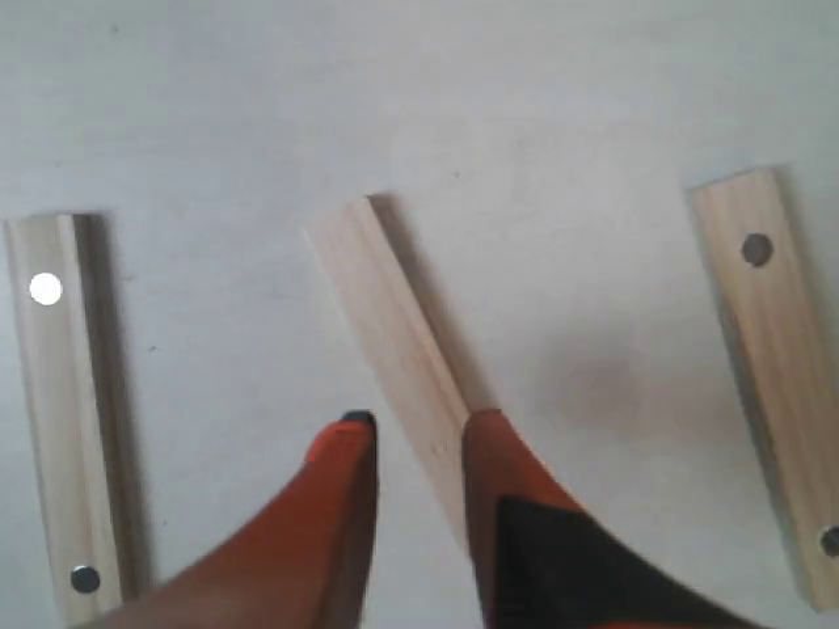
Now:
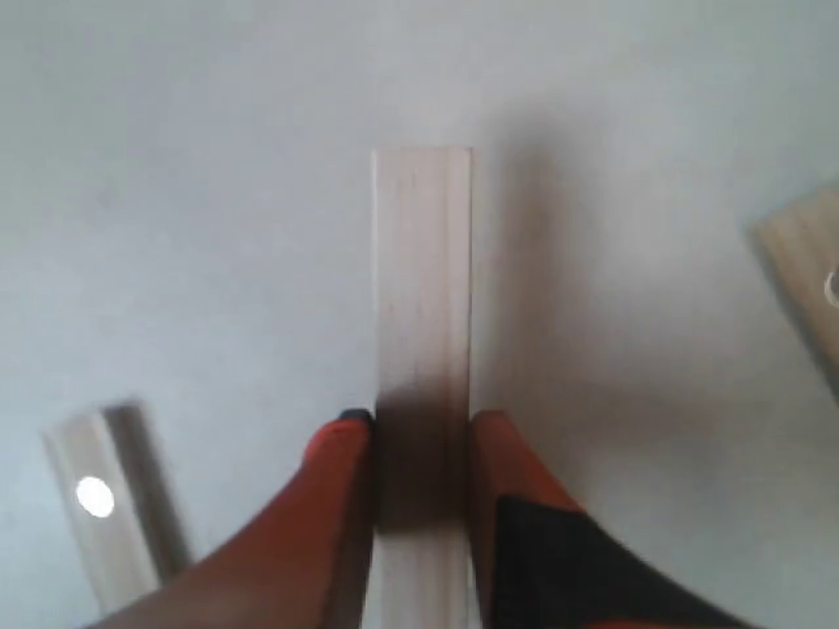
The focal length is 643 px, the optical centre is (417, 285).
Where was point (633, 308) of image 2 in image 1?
[576, 234]
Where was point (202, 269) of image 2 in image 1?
[196, 101]
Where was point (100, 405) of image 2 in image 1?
[67, 210]
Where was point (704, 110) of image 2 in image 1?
[682, 77]
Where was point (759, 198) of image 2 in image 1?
[703, 166]
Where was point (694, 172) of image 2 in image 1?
[658, 129]
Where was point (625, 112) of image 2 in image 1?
[618, 60]
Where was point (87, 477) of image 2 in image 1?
[42, 273]
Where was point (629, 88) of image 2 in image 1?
[627, 39]
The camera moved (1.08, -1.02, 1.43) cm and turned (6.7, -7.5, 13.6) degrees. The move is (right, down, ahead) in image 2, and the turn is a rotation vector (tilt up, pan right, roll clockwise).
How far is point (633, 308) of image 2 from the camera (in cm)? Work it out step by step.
Same point in image 1: (576, 234)
Lens distortion: small
Without the rotation = (576, 234) rotated by (-6.7, 7.5, -13.6) degrees = (659, 261)
Parallax in y = 261 - 308 = -47 px
Pixels from centre = 261 - 285 = -24 px
Depth = (focal length × move down - pixels from centre × move ahead) / parallax = (643 × (-1.02) - (-24) × 1.43) / (-47) = (-655.86 - (-34.32)) / (-47) = -621.54 / (-47) = 13.2 cm
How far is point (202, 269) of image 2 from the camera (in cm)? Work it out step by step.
Same point in image 1: (196, 101)
Lens distortion: small
Without the rotation = (196, 101) rotated by (-6.7, 7.5, -13.6) degrees = (264, 228)
Parallax in x = 264 - 202 = 62 px
Pixels from centre = 264 - 417 = -153 px
Depth = (focal length × move right - pixels from centre × move ahead) / parallax = (643 × 1.08 - (-153) × 1.43) / 62 = (694.44 - (-218.79)) / 62 = 913.23 / 62 = 14.7 cm
